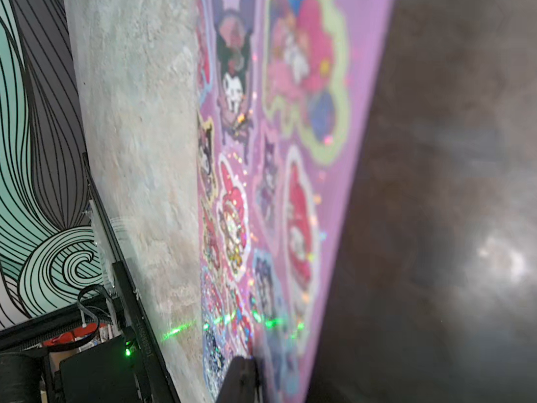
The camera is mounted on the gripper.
Question: Is the sticker sheet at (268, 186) within 4cm of the gripper's line of approach? Answer yes or no.
Answer: no

